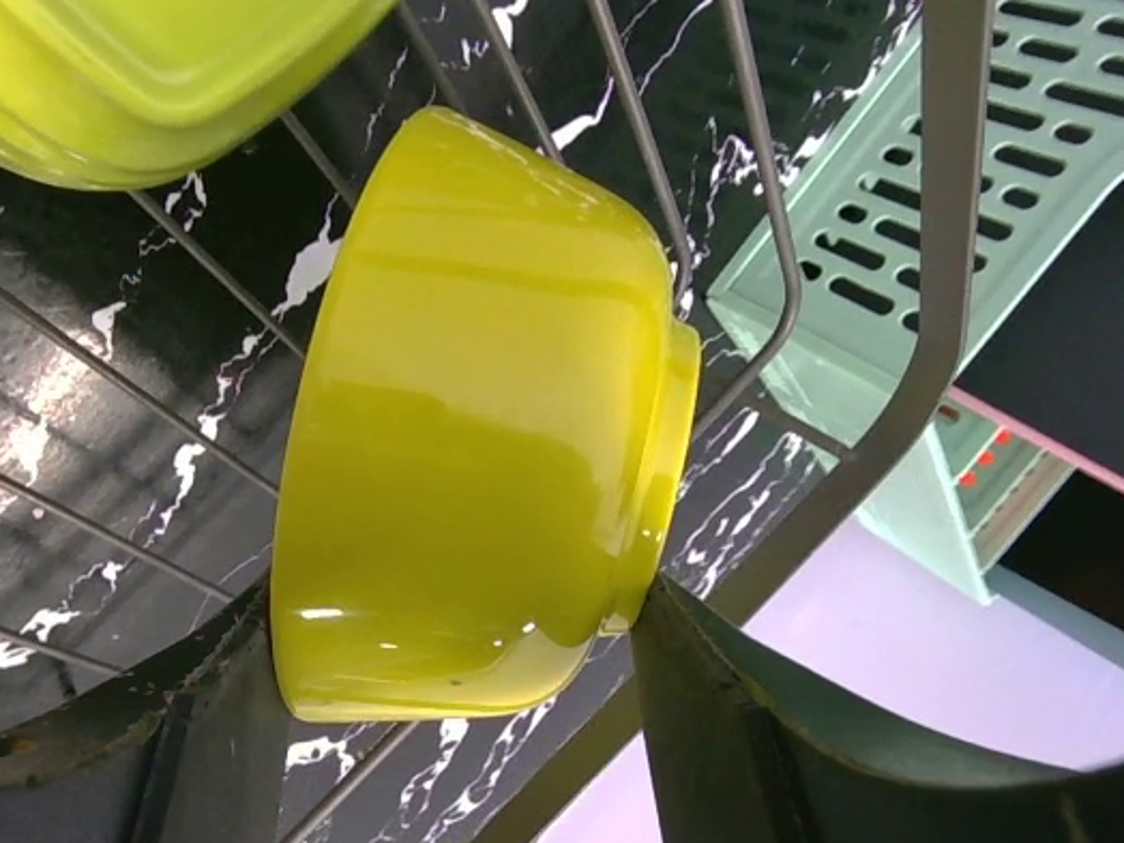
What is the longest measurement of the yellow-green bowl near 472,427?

Lengthwise, the yellow-green bowl near 472,427 comes in at around 3.5 in.

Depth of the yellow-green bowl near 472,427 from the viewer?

From the viewpoint of this photo, the yellow-green bowl near 472,427 is 4.3 in away.

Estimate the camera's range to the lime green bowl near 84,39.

The range from the camera to the lime green bowl near 84,39 is 3.6 in.

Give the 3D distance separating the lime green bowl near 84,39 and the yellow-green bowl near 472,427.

Going straight from the lime green bowl near 84,39 to the yellow-green bowl near 472,427 covers 2.4 in.

